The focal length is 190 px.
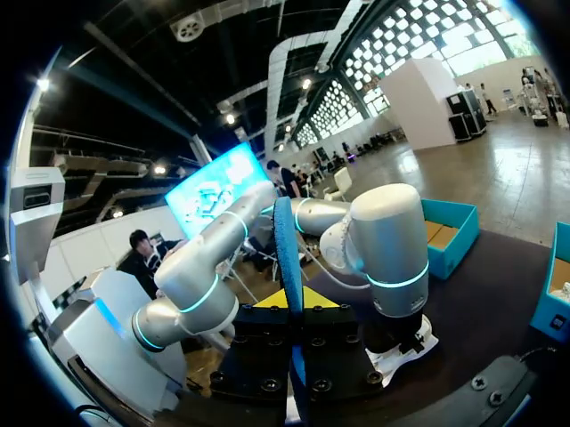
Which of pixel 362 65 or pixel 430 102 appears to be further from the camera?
pixel 362 65

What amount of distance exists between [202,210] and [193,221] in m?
0.158

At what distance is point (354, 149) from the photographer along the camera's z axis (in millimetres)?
7069

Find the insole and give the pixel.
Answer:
(287, 249)

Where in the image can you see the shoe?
(399, 362)

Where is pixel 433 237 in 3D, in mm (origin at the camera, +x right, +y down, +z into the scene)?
(642, 87, 717)

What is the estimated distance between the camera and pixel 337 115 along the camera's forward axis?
6.744 meters

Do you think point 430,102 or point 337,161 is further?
point 337,161

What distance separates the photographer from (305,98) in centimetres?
661.2

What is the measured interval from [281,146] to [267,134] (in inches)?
29.24

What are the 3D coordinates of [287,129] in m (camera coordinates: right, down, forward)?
(-0.417, -3.596, 6.946)

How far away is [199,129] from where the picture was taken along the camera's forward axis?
493.4cm

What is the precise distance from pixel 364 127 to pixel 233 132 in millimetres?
5079

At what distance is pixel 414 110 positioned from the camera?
4.052 metres

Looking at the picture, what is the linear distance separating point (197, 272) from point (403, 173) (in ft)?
15.134

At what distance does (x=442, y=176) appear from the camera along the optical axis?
8.834ft

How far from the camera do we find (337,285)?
86.6 centimetres

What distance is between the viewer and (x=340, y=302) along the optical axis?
0.747 metres

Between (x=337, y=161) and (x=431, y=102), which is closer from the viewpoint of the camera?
(x=431, y=102)
